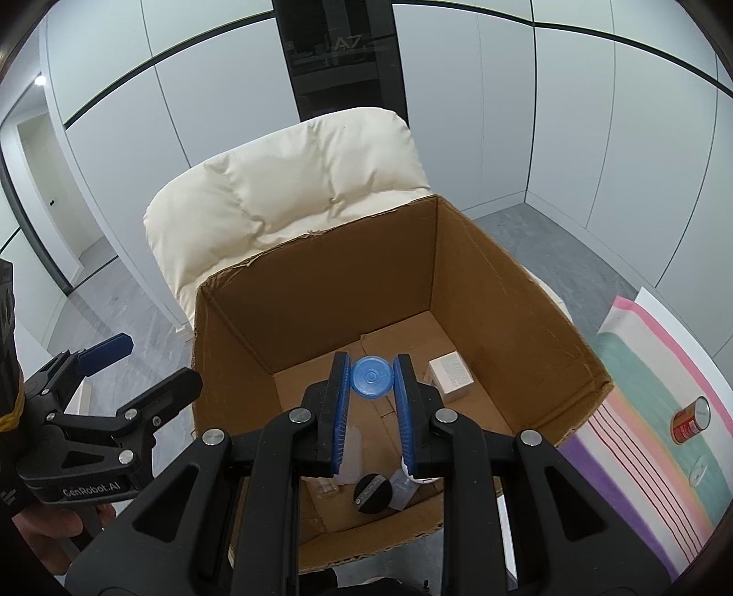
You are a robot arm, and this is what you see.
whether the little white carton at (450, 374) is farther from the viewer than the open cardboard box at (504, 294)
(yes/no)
Yes
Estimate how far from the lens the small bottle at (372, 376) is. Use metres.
0.119m
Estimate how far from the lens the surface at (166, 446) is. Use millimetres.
776mm
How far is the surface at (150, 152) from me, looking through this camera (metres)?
0.593m
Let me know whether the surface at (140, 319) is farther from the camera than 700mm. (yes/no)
Yes
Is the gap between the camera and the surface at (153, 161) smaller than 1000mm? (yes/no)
Yes
